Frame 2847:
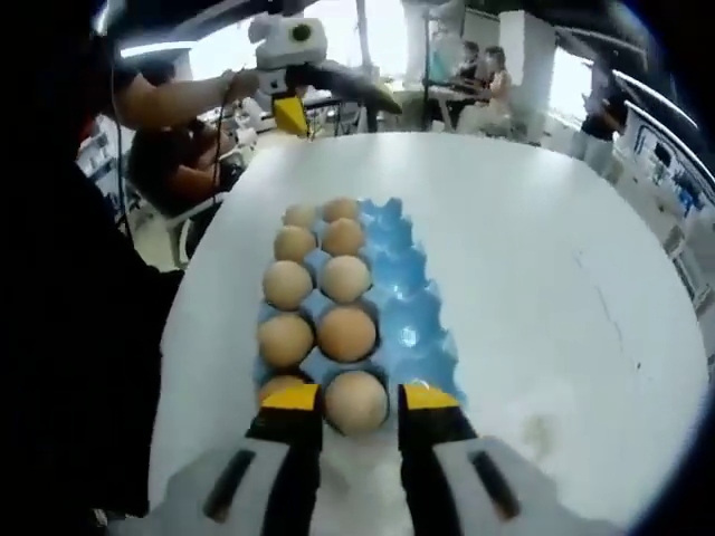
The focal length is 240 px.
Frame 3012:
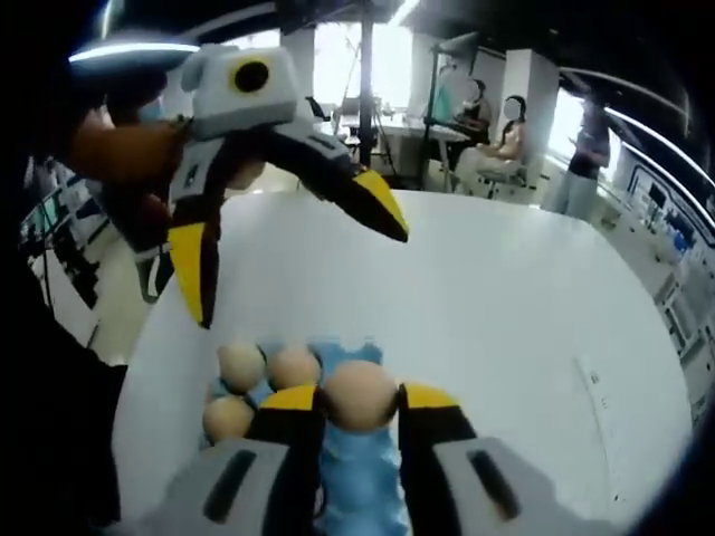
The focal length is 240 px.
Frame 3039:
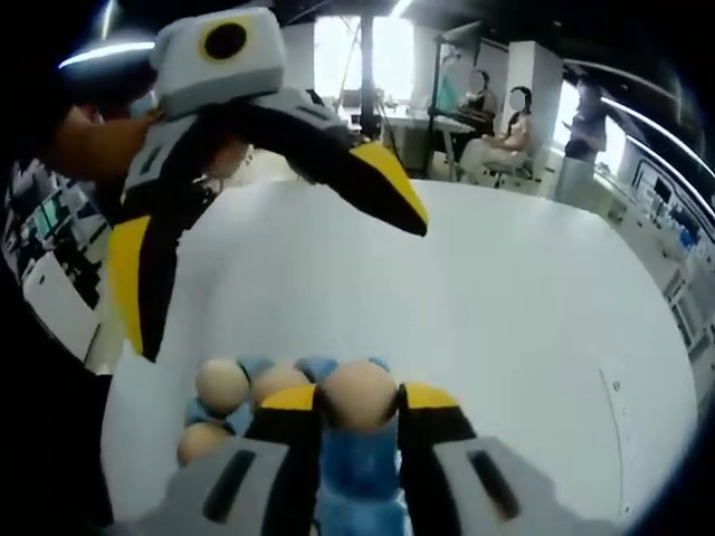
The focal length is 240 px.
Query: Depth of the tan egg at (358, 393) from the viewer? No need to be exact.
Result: 0.10 m.
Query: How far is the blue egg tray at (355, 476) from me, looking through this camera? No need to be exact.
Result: 0.10 m.
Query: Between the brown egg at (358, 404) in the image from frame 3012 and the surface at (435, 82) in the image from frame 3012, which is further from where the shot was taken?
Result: The surface at (435, 82) in the image from frame 3012.
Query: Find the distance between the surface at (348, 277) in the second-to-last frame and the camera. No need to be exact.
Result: 0.29 m.
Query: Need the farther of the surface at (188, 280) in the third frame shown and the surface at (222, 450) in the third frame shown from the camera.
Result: The surface at (188, 280) in the third frame shown.
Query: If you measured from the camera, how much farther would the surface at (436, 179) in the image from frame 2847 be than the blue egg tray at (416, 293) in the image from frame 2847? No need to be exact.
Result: 0.17 m.
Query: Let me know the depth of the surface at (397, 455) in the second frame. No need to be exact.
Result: 0.12 m.
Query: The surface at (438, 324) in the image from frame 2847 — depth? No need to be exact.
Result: 0.16 m.
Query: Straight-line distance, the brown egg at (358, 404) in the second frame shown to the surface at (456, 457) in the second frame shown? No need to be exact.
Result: 0.06 m.
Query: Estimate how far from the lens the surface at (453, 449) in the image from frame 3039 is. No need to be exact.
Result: 0.05 m.
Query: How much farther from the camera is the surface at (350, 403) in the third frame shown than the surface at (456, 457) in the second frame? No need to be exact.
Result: 0.05 m.
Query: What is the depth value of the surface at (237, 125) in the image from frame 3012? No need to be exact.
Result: 0.11 m.
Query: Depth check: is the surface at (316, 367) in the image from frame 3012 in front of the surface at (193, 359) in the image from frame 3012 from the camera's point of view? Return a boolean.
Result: True
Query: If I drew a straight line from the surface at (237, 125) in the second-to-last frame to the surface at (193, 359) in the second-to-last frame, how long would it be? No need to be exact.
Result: 0.22 m.
